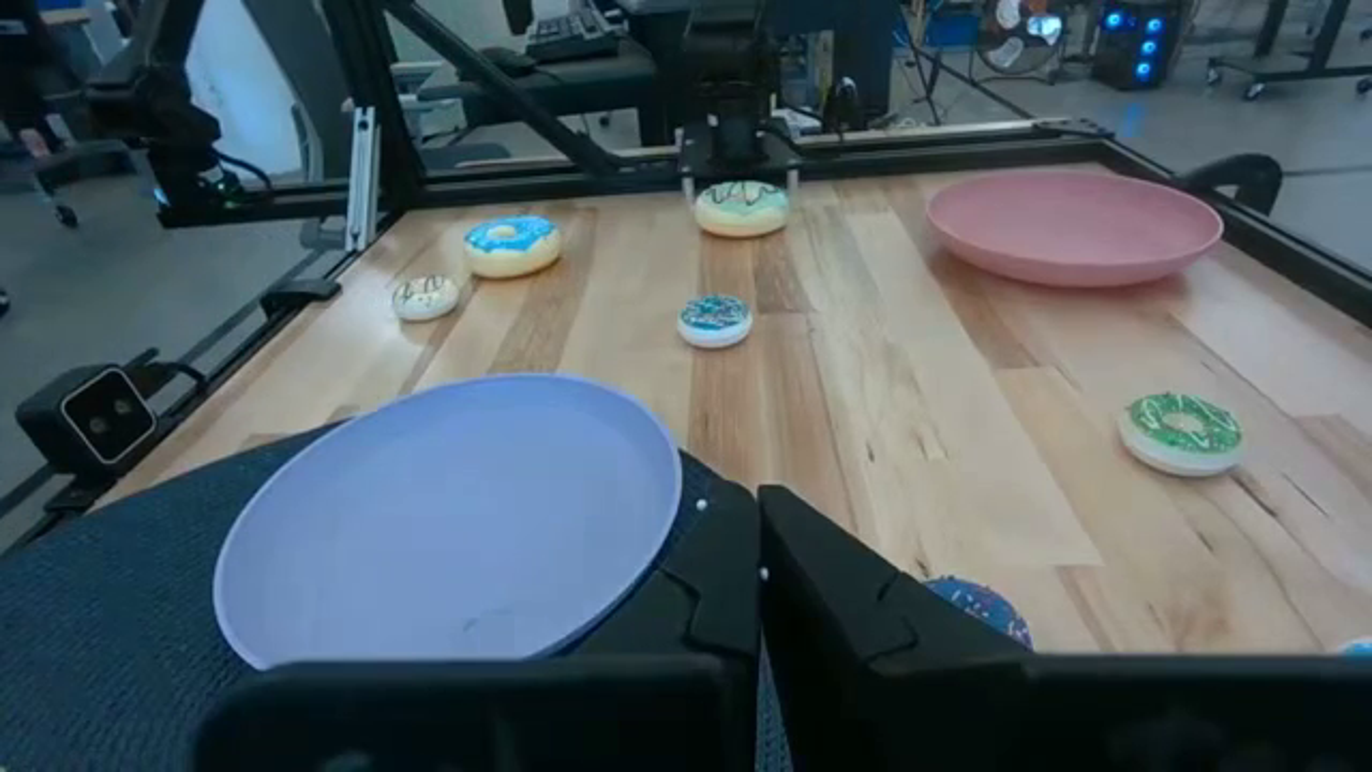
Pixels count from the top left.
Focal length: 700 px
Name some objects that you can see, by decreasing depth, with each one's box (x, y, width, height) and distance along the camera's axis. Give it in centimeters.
- white frosted donut: [695, 180, 94, 58]; 60.4 cm
- blue frosted donut: [465, 214, 92, 39]; 58.2 cm
- white frosted donut: [465, 214, 97, 65]; 56.5 cm
- pink plate: [928, 169, 294, 118]; 55.0 cm
- white frosted donut: [392, 274, 67, 48]; 52.1 cm
- black camera: [15, 365, 144, 115]; 37.3 cm
- green frosted donut: [1128, 392, 115, 63]; 32.4 cm
- white frosted donut: [1117, 392, 126, 84]; 32.1 cm
- light purple plate: [212, 375, 470, 294]; 32.0 cm

